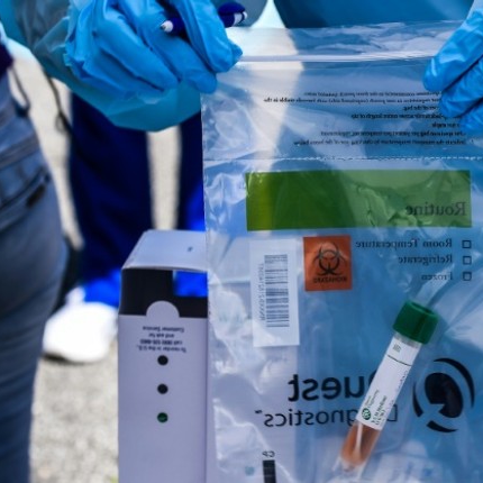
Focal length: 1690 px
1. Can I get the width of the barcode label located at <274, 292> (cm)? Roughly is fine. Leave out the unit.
2
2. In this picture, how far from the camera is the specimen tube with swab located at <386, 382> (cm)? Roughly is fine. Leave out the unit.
86
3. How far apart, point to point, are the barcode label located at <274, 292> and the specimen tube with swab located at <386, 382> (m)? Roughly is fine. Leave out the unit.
0.08
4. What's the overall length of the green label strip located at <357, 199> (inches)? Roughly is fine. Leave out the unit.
5
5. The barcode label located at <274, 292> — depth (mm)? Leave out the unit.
878
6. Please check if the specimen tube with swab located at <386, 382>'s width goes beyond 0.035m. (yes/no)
No.
